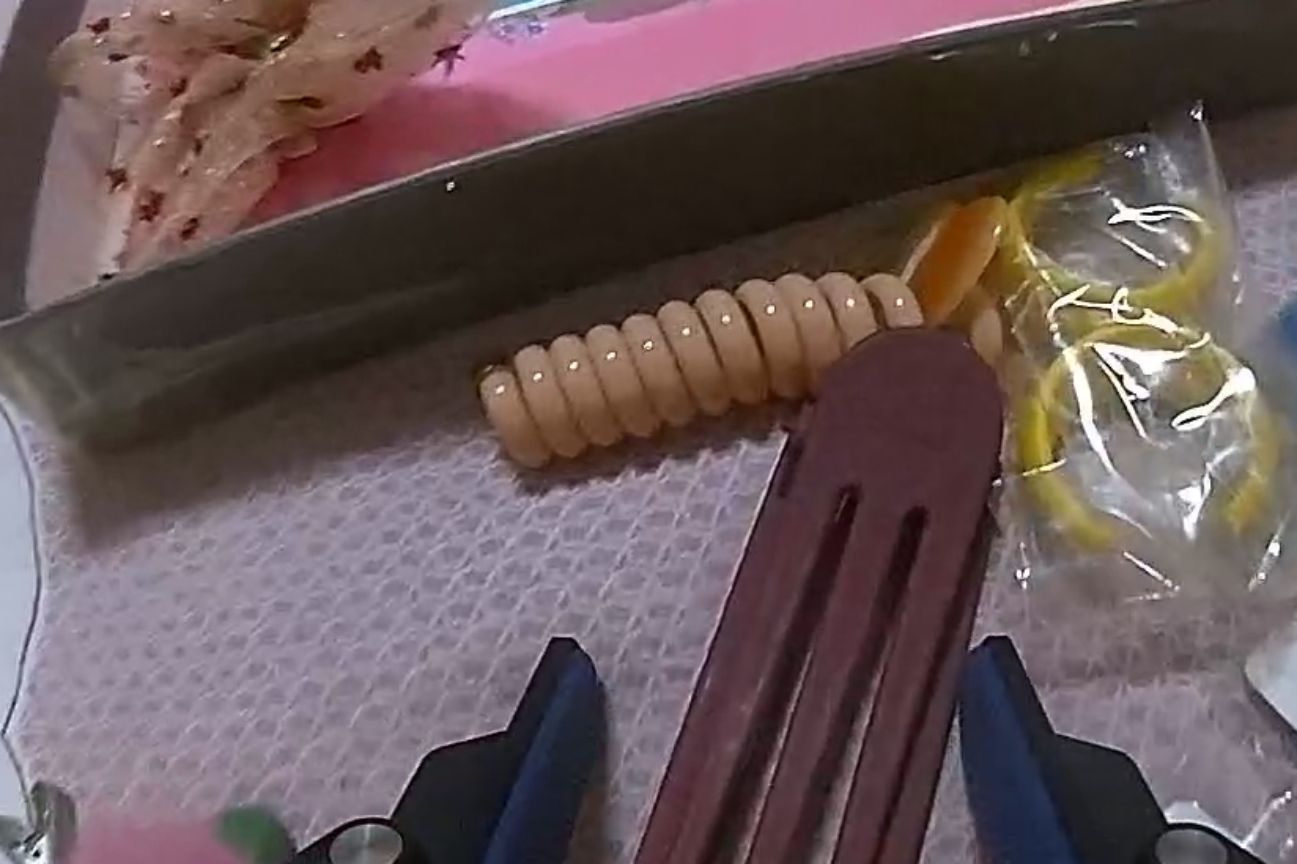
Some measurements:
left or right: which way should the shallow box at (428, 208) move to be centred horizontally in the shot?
Right

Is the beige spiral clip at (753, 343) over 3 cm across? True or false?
False

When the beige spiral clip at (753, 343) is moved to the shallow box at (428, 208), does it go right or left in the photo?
Left

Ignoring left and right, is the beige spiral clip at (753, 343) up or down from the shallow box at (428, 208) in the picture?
Down

